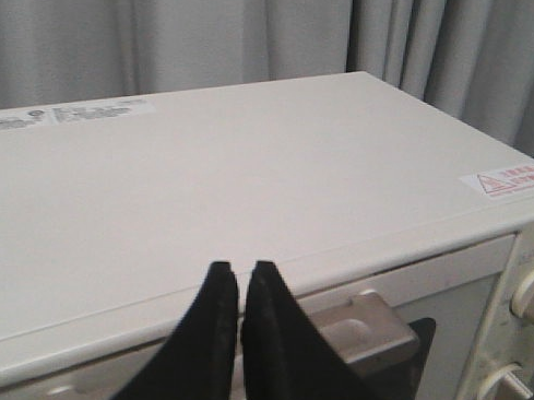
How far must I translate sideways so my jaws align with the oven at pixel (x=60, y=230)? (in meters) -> 0.072 m to the left
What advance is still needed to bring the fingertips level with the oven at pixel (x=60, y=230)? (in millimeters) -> approximately 95 mm
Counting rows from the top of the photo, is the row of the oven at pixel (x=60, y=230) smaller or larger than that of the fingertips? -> smaller
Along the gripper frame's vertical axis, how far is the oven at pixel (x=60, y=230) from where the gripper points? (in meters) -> 0.035 m down
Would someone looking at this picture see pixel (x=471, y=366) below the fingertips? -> yes
